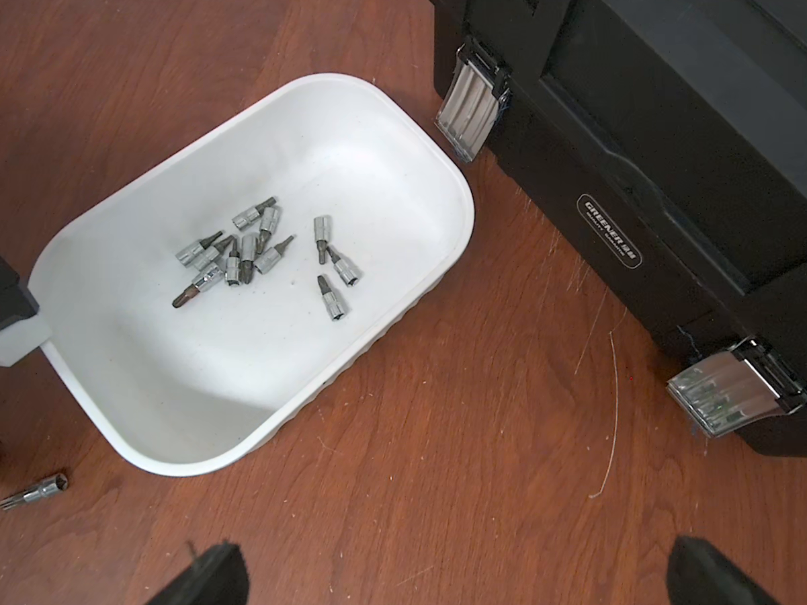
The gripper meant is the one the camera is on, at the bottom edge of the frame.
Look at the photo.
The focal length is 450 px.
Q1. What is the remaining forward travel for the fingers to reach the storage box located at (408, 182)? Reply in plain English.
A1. 0.290 metres from the fingertips.

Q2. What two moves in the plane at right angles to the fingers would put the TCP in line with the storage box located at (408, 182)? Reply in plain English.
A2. It needs 0.044 metres left and 0.016 metres up.

